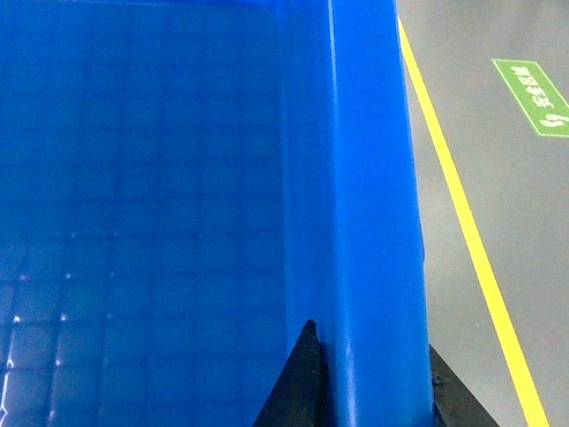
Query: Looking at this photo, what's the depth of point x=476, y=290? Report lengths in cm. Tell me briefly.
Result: Point x=476, y=290 sits 132.1 cm from the camera.
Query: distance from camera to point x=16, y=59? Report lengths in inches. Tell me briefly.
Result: The depth of point x=16, y=59 is 10.9 in.
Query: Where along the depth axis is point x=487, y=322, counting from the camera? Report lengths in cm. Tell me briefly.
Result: Point x=487, y=322 sits 123.7 cm from the camera.
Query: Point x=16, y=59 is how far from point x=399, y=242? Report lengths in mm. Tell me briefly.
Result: Between point x=399, y=242 and point x=16, y=59, the distance is 277 mm.
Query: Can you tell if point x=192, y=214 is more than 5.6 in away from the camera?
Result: Yes.
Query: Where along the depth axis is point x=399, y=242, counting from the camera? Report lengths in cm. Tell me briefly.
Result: In camera coordinates, point x=399, y=242 has a depth of 7.6 cm.
